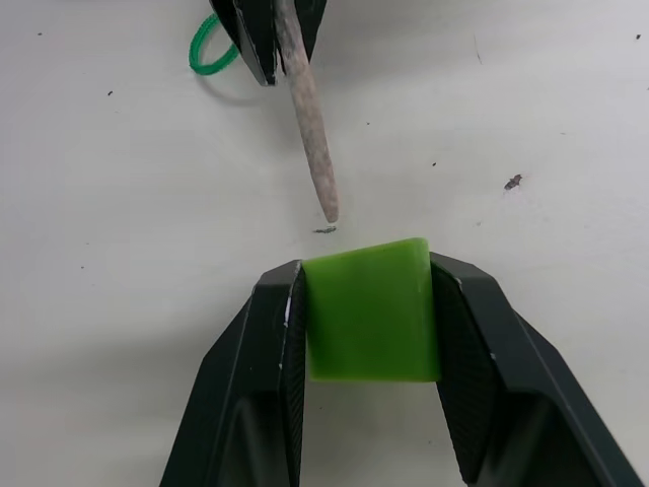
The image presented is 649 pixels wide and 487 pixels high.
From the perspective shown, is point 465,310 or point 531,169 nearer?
point 465,310

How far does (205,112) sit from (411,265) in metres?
0.084

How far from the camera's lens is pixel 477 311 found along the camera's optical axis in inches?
2.64

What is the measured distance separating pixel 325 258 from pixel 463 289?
3.2 centimetres

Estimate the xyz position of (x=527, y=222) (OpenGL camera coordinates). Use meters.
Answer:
(0.057, 0.005, -0.110)

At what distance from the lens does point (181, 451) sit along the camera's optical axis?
5.5 cm

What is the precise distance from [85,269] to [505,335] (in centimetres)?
10.7

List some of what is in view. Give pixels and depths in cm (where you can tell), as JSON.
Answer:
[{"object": "light green block", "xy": [370, 316], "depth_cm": 8.4}, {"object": "lace", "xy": [208, 56]}]

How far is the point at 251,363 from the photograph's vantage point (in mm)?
64

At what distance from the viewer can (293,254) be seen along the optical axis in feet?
0.366

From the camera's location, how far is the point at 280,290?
7.7cm

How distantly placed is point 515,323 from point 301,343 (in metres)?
0.041

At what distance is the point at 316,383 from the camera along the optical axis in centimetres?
9.7

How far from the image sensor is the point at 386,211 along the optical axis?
11.0 centimetres

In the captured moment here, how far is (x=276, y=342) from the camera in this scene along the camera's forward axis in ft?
0.217

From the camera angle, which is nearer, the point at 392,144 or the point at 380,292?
the point at 380,292

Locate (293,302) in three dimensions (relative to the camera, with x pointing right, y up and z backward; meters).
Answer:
(-0.006, -0.012, -0.077)
